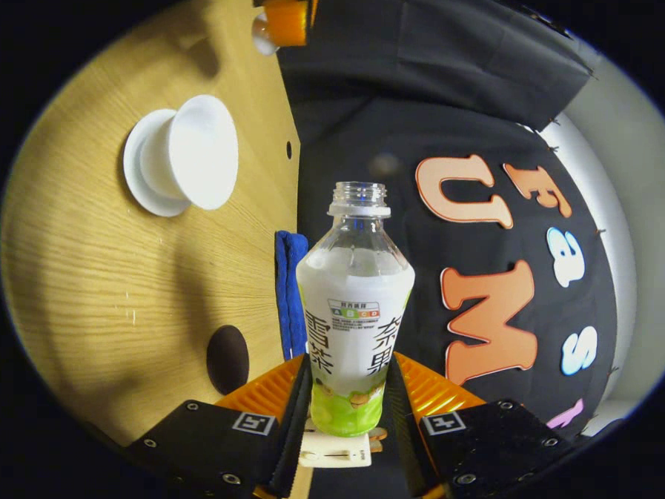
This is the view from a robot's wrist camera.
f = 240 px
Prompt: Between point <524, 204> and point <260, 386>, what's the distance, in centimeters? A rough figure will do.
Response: around 92 centimeters

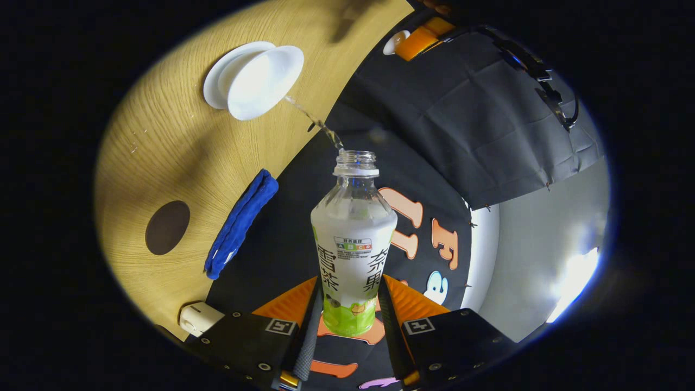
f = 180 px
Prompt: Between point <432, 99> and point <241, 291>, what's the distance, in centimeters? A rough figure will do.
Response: around 121 centimeters

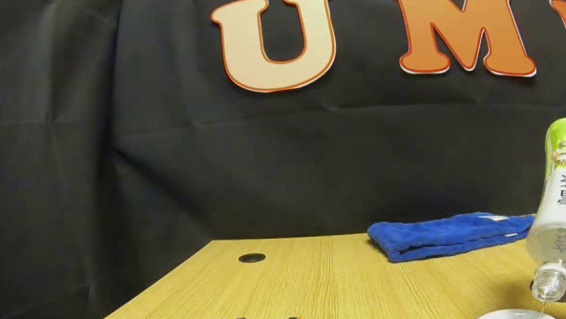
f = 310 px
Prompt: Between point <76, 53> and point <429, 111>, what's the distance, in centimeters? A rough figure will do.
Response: around 91 centimeters

